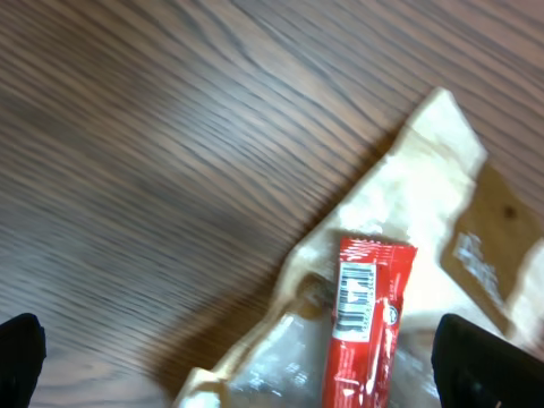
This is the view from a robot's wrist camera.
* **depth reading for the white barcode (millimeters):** 150
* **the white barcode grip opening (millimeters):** 16
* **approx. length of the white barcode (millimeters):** 32
